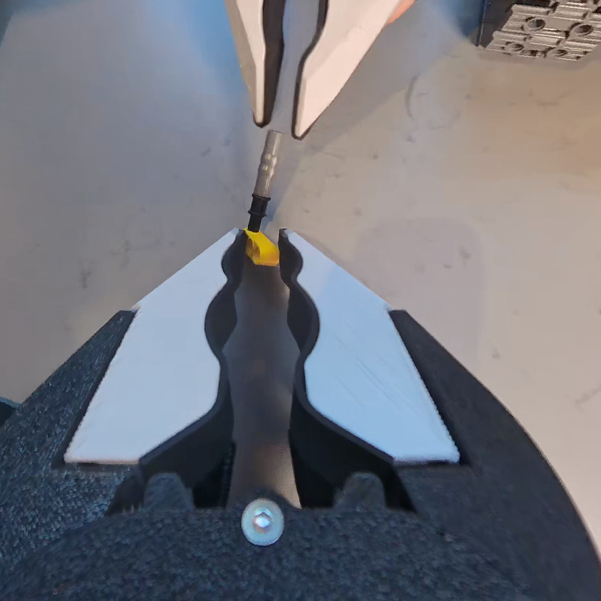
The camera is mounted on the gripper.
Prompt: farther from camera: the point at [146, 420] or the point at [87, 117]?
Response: the point at [87, 117]

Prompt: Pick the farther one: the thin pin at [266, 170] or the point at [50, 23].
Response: the point at [50, 23]

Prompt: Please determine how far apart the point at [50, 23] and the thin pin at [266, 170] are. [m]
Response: 0.138 meters

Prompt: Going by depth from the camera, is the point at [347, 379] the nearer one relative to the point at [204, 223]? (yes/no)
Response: yes

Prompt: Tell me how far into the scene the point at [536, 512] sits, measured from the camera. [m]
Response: 0.062 meters

